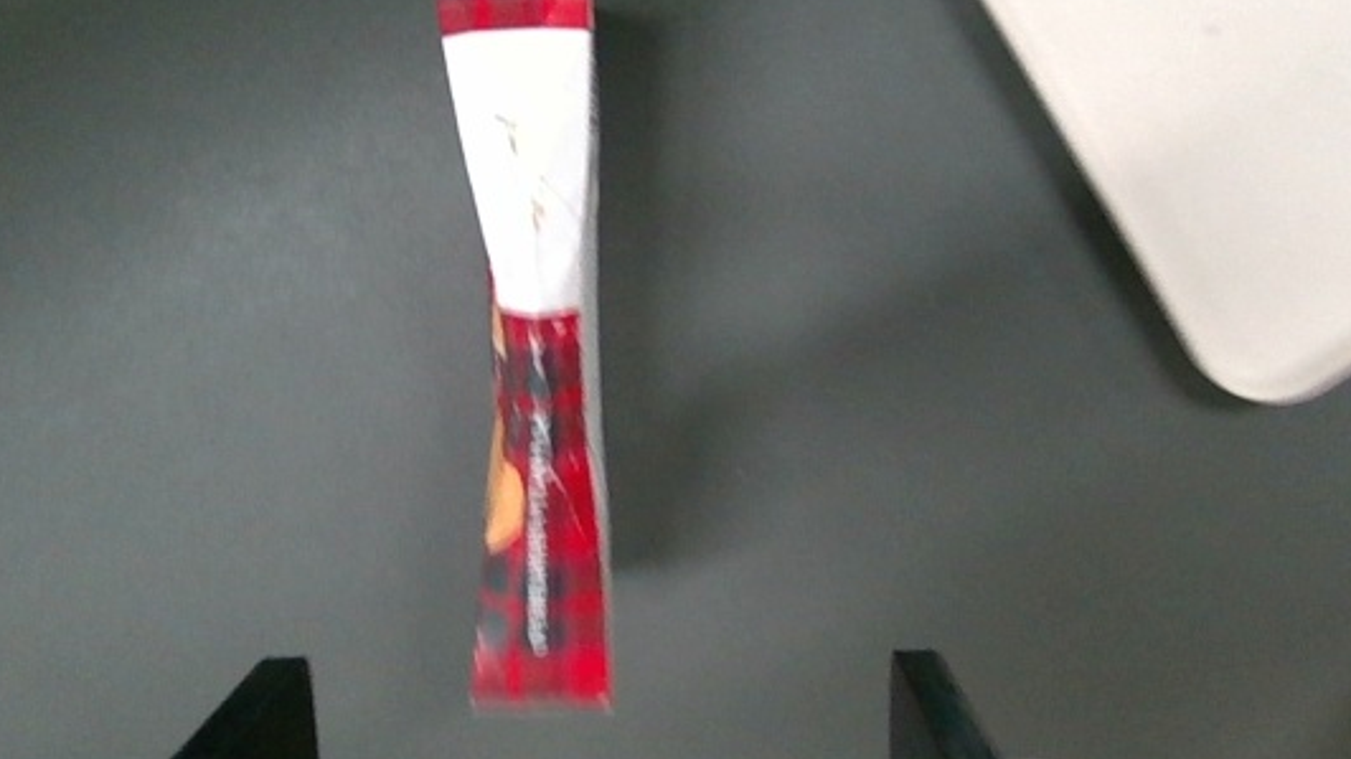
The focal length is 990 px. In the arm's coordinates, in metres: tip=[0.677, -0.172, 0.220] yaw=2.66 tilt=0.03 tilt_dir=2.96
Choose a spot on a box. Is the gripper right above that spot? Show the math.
Box: at (537, 336)
Spot straight below the gripper: (616, 399)
Gap right in the picture ≈ -0.018 m
Gap up in the picture ≈ 0.040 m
Picture right, in the arm's axes = (cos(yaw), sin(yaw)) = (cos(2.66), sin(2.66)) = (-0.886, 0.463)
Picture up, in the arm's axes = (-sin(yaw), cos(yaw)) = (-0.463, -0.886)
Move = gap right × picture right + gap up × picture up = -0.018 × (-0.886, 0.463) + 0.040 × (-0.463, -0.886) = (-0.003, -0.044) m
New position = tip + move = (0.677, -0.172) + (-0.003, -0.044) = (0.674, -0.216) m
Length of the move = √((-0.003)² + (-0.044)²) = 0.044 m
Lined up (within 0.02 m)? 0.044 ≥ 0.02, so no
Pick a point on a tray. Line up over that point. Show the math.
Tray: at (1230, 6)
Spot straight below the gripper: (616, 399)
Gap right in the picture ≈ 0.223 m
Gap up in the picture ≈ 0.140 m
Picture right, in the arm's axes = (cos(yaw), sin(yaw)) = (cos(2.66), sin(2.66)) = (-0.886, 0.463)
Picture up, in the arm's axes = (-sin(yaw), cos(yaw)) = (-0.463, -0.886)
Move = gap right × picture right + gap up × picture up = 0.223 × (-0.886, 0.463) + 0.140 × (-0.463, -0.886) = (-0.262, -0.021) m
New position = tip + move = (0.677, -0.172) + (-0.262, -0.021) = (0.415, -0.193) m
Length of the move = √((-0.262)² + (-0.021)²) = 0.263 m
Lined up to begin with (within 0.02 m)? 0.263 ≥ 0.02, so no
